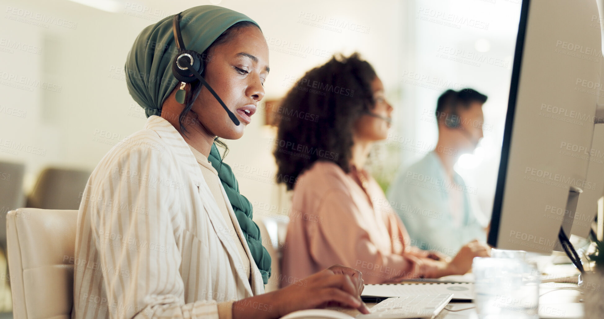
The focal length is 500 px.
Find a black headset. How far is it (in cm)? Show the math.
Pixel: (191, 66)
Endpoints: (172, 20), (236, 125)
Span in the image = √((236 − 172)² + (125 − 20)²) = 123 px
True span ≈ 20.4 cm
Distance from the camera = focal length × true span ÷ span in the image = 500 × 20.4 ÷ 123 = 82.9 cm
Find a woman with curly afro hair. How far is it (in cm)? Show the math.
Pixel: (345, 182)
Endpoints: (308, 71), (377, 282)
Span in the image = √((377 − 308)² + (282 − 71)²) = 222 px
True span ≈ 68.9 cm
Distance from the camera = focal length × true span ÷ span in the image = 500 × 68.9 ÷ 222 = 155.2 cm
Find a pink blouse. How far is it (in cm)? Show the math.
Pixel: (346, 230)
Endpoints: (292, 204), (433, 271)
Span in the image = √((433 − 292)² + (271 − 204)²) = 156 px
True span ≈ 45.0 cm
Distance from the camera = focal length × true span ÷ span in the image = 500 × 45.0 ÷ 156 = 144.2 cm
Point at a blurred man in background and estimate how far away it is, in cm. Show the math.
Pixel: (440, 183)
Endpoints: (429, 249), (461, 89)
Span in the image = √((461 − 429)² + (249 − 89)²) = 163 px
True span ≈ 60.9 cm
Distance from the camera = focal length × true span ÷ span in the image = 500 × 60.9 ÷ 163 = 186.8 cm
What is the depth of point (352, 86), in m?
1.65
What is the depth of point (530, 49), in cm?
61.4
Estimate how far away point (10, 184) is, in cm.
176.1
